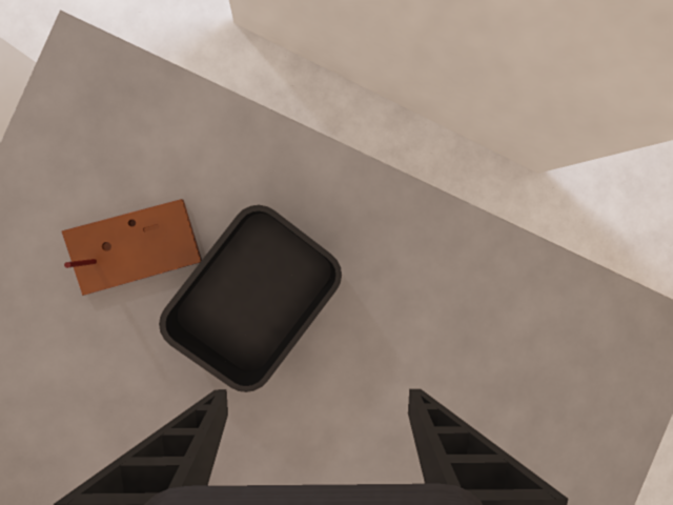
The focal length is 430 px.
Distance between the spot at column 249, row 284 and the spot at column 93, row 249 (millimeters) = 168
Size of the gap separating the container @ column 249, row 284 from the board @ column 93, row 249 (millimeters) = 4
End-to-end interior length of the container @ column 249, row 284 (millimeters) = 157
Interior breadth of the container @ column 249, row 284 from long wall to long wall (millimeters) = 114
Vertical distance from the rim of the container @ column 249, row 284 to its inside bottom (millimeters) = 49
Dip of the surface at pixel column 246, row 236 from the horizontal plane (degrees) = 0
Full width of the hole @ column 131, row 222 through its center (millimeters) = 8
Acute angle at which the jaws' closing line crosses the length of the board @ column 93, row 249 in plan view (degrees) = 16
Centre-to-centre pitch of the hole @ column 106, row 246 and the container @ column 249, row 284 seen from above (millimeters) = 165
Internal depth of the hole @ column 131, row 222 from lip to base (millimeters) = 8
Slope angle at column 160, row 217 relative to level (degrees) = 0
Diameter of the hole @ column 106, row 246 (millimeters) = 10
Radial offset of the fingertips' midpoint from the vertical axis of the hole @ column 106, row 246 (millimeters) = 207
